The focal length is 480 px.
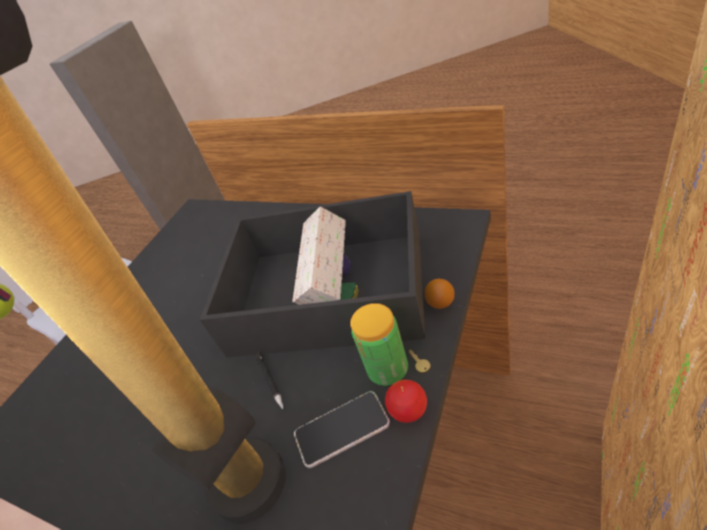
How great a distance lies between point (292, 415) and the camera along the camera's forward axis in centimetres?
82.6

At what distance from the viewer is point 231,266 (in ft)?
3.303

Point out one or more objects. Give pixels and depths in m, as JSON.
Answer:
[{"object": "box", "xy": [320, 259], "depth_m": 0.915}, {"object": "jar", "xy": [379, 344], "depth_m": 0.740}, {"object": "key", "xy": [421, 363], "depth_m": 0.836}, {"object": "phone", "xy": [340, 429], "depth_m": 0.776}]

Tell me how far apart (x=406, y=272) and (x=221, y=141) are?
77.6 centimetres

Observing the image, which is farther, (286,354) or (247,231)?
(247,231)

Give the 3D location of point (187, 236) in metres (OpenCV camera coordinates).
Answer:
(-0.456, -0.079, 1.309)

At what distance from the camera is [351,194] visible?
141.0 centimetres

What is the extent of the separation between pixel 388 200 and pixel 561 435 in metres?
1.102

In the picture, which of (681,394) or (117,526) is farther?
(117,526)

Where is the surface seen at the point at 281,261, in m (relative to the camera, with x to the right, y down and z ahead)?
(-0.171, -0.009, 1.131)

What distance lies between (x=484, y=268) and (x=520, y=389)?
1.913 feet

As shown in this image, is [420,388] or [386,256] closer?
[420,388]

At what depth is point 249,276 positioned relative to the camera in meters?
1.090

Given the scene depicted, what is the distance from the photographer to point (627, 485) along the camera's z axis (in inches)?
39.50

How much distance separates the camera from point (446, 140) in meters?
1.169

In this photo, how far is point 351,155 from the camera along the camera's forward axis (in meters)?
1.307

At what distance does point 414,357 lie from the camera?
84.9 cm

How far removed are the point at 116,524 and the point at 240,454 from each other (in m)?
0.281
